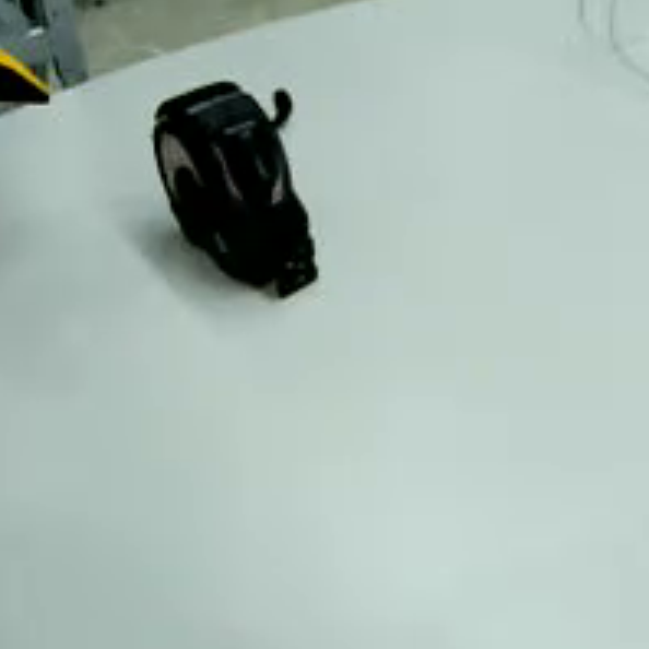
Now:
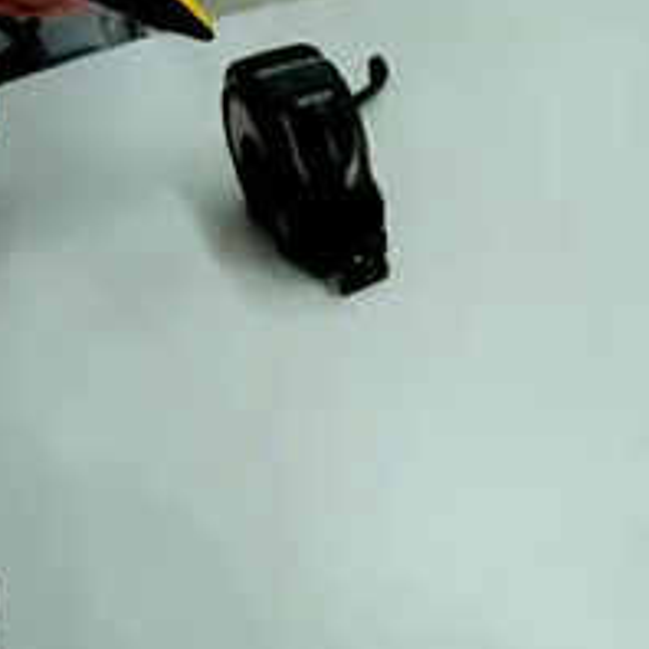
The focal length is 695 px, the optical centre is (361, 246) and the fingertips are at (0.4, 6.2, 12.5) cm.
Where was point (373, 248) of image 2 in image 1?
[303, 255]
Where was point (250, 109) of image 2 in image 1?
[184, 143]
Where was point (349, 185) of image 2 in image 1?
[275, 202]
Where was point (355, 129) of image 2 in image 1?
[278, 152]
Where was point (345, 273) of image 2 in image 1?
[280, 280]
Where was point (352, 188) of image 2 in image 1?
[278, 204]
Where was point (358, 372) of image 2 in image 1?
[303, 364]
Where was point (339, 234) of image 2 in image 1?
[271, 246]
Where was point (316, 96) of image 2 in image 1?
[242, 126]
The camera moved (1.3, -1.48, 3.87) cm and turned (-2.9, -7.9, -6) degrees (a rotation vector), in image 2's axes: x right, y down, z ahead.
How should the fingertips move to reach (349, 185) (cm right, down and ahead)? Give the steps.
Same point in image 1: (275, 202)
Lens distortion: small
With the camera's turn undone = (275, 202) rotated by (2.9, 7.9, 6) degrees = (378, 163)
Shift in x = 378 - 349 = 29 px
Pixels from centre = 378 - 361 = 17 px
Depth = (focal length * move right - pixels from centre * move ahead) / shift = (695 * 1.3 - 17 * 3.87) / 29 = (903.5 - 65.79) / 29 = 837.71 / 29 = 28.9 cm
Right of the camera = (x - centre x) * depth / focal length = (349 - 361) * 28.9 / 695 = -0.5 cm
Down from the camera = (y - centre y) * depth / focal length = (185 - 246) * 28.9 / 695 = -2.5 cm
From the fingertips = (right, down, depth) - fingertips = (-0.5, -2.5, 28.9) - (0.4, 6.2, 12.5) = (-0.9, -8.7, 16.4) cm
Would the fingertips close on that exact spot? no
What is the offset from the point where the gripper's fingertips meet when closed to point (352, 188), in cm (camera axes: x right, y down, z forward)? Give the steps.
Same point in image 1: (278, 204)
Lens distortion: small
With the camera's turn undone = (278, 204) rotated by (2.9, 7.9, 6) degrees = (381, 166)
Shift in x = 381 - 352 = 29 px
Pixels from centre = 381 - 361 = 20 px
Depth = (focal length * move right - pixels from centre * move ahead) / shift = (695 * 1.3 - 20 * 3.87) / 29 = (903.5 - 77.4) / 29 = 826.1 / 29 = 28.5 cm
Right of the camera = (x - centre x) * depth / focal length = (352 - 361) * 28.5 / 695 = -0.4 cm
Down from the camera = (y - centre y) * depth / focal length = (188 - 246) * 28.5 / 695 = -2.4 cm
From the fingertips = (right, down, depth) - fingertips = (-0.4, -2.4, 28.5) - (0.4, 6.2, 12.5) = (-0.8, -8.6, 16.0) cm
Would the fingertips close on that exact spot? no
